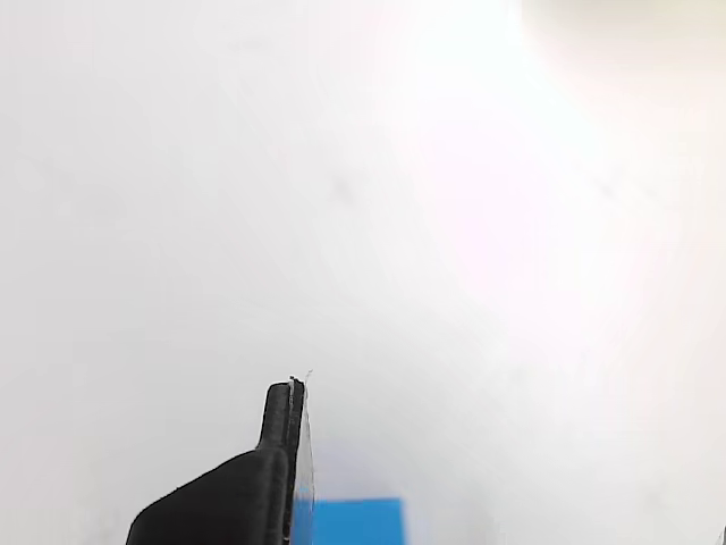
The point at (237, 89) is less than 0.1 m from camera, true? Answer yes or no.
No

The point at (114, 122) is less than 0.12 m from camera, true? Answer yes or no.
No

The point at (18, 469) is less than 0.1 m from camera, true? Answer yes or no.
No

